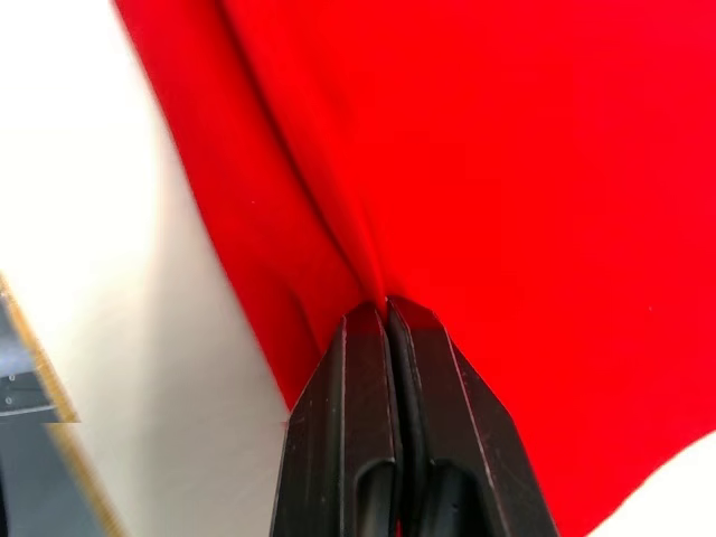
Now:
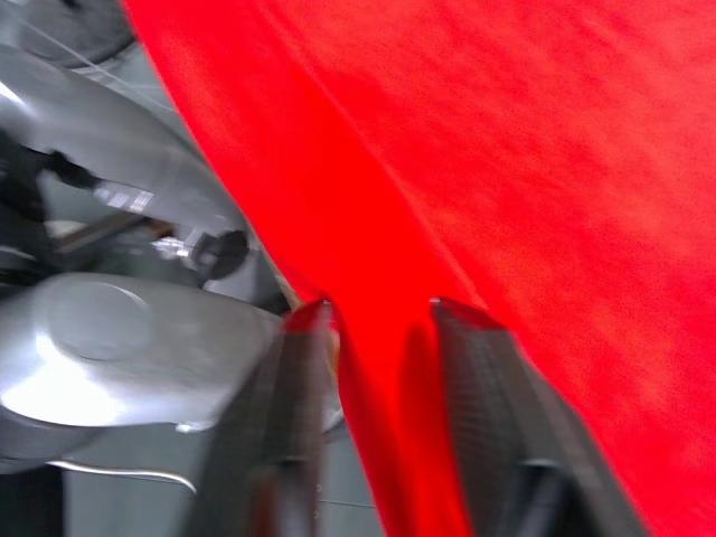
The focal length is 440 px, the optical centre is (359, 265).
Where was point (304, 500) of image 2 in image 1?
on the gripper
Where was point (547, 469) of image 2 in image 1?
on the gripper
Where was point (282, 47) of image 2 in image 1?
out of view
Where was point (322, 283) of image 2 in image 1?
moved
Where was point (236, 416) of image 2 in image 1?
on the gripper
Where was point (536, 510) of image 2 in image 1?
on the gripper
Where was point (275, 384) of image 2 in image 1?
on the gripper
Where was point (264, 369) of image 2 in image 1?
on the gripper
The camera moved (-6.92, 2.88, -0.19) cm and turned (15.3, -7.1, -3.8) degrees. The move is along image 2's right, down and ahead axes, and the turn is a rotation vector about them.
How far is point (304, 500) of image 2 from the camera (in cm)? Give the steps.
In image 1: it moves with the camera, so can't triangulate
Estimated depth ≈ 6.2 cm
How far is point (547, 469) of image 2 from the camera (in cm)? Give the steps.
In image 1: it moves with the camera, so can't triangulate
Estimated depth ≈ 6.0 cm
